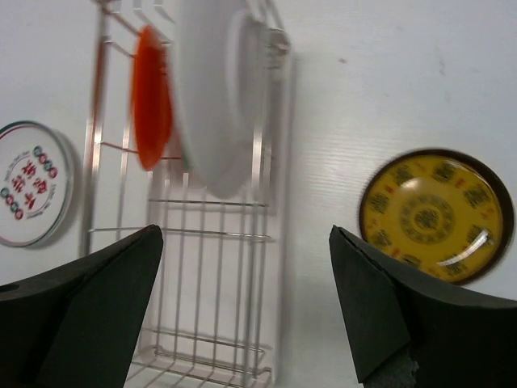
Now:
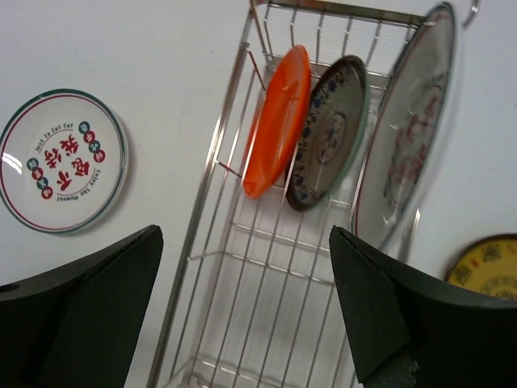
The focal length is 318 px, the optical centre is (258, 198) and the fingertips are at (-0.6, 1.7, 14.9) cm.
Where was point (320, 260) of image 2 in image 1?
[227, 218]
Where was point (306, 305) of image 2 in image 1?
[223, 263]
